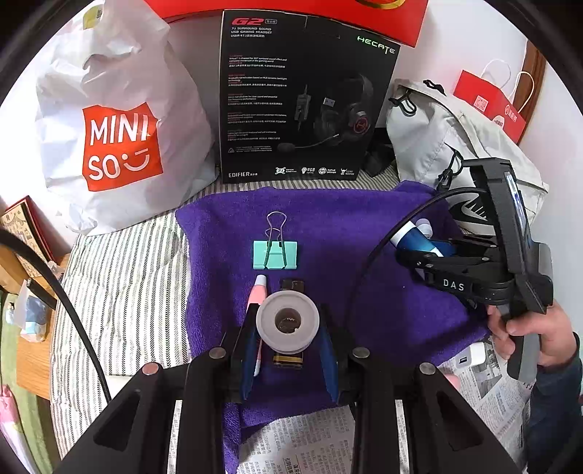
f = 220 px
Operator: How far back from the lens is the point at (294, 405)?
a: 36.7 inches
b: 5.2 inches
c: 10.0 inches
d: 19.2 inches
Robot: b
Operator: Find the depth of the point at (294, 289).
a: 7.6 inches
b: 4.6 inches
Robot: a
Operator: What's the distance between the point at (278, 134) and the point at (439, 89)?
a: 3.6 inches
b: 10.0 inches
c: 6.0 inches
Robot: b
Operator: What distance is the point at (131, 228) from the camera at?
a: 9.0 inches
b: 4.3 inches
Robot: a
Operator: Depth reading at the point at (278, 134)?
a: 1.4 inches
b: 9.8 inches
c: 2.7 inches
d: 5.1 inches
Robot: b
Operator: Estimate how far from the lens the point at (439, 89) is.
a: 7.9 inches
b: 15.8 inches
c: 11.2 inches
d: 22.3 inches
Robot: a
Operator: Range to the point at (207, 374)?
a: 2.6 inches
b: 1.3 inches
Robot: a
